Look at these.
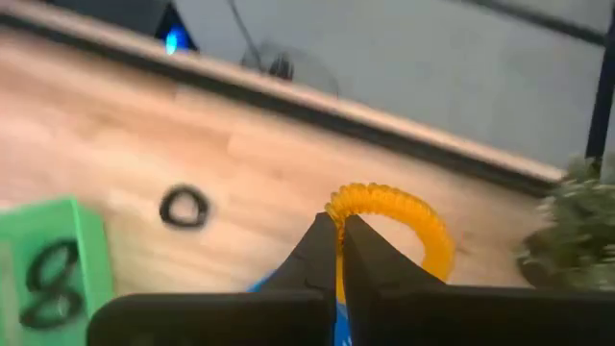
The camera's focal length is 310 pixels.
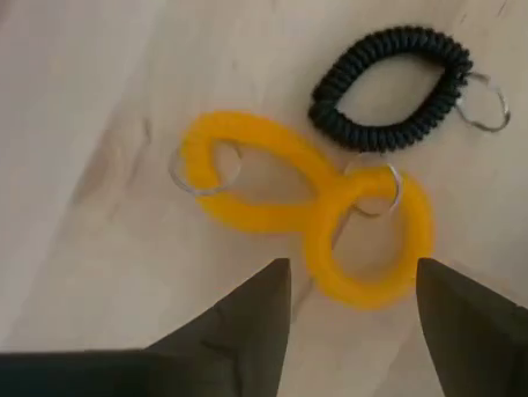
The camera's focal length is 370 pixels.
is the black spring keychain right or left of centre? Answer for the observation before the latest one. left
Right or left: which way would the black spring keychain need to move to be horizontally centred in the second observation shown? left
